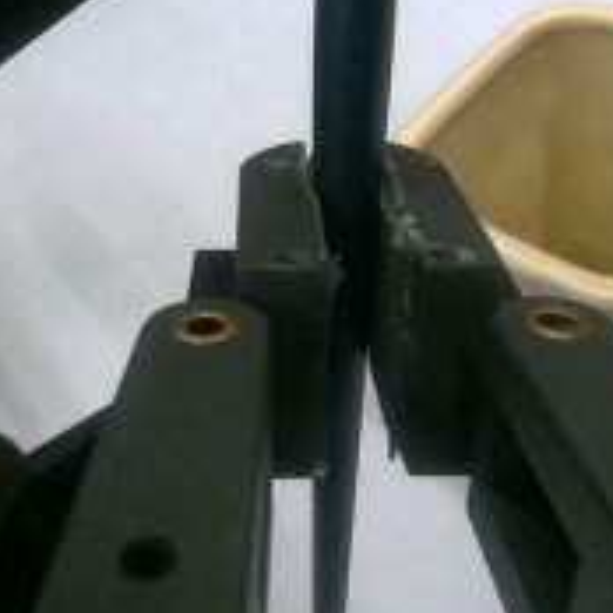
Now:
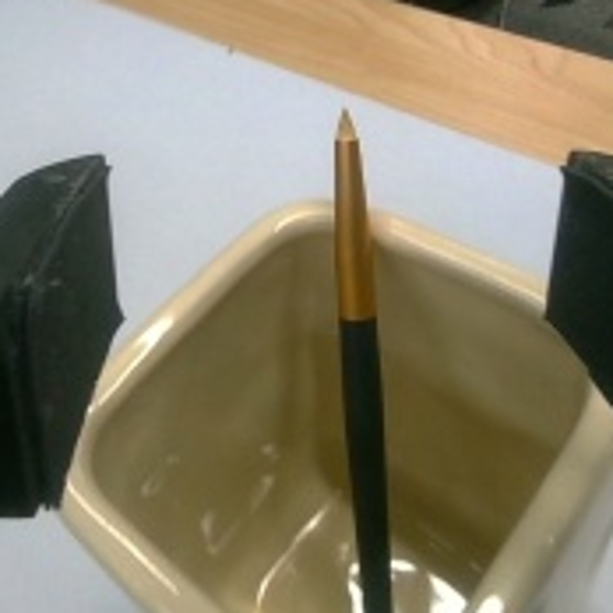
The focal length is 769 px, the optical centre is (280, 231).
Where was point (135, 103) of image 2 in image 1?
out of view
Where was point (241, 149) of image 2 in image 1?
[451, 22]
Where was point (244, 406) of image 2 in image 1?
[499, 174]
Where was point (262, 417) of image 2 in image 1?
[510, 188]
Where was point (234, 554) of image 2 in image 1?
hidden
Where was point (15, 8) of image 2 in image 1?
out of view
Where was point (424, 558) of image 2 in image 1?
out of view
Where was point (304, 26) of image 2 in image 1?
out of view
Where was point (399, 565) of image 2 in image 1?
out of view
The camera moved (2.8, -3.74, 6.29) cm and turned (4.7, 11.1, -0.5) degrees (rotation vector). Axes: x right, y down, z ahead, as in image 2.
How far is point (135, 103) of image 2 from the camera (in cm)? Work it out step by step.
In image 1: out of view, so can't triangulate
Depth by eye ≈ 38.5 cm
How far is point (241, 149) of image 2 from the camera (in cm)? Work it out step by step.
In image 1: (451, 22)
Lens distortion: small
Without the rotation = (451, 22) rotated by (-4.7, -11.1, 0.5) degrees = (299, 93)
Disparity in x = 299 - 241 = 58 px
Pixels from centre = 299 - 280 = 19 px
Depth = (focal length * move right - pixels from centre * move ahead) / disparity = (769 * 2.8 - 19 * 6.29) / 58 = (2153.2 - 119.51) / 58 = 2033.69 / 58 = 35.1 cm
